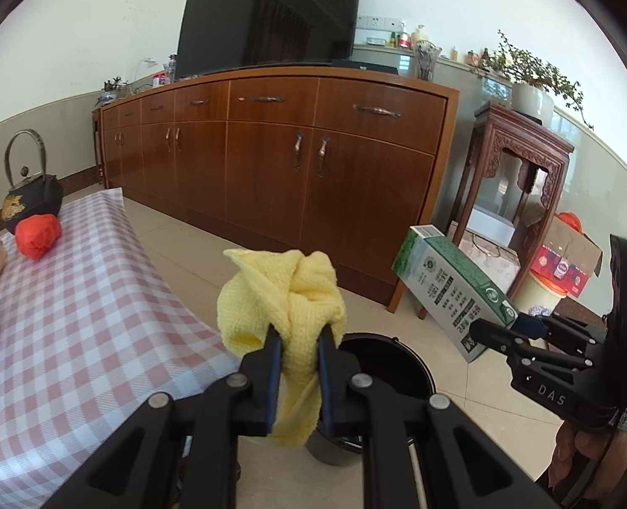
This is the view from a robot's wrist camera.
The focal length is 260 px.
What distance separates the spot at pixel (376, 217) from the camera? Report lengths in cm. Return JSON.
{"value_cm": 77.7}
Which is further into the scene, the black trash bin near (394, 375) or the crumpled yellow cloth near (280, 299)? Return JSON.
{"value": "black trash bin"}
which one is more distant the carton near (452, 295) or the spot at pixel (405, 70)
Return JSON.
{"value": "spot at pixel (405, 70)"}
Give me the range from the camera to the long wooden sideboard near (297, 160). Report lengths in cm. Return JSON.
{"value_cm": 81.4}
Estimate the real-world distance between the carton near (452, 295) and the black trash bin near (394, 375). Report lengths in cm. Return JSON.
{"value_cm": 35.6}
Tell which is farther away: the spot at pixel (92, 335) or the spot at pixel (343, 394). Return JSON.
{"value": "spot at pixel (92, 335)"}
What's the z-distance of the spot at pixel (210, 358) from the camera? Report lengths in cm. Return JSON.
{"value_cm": 15.5}
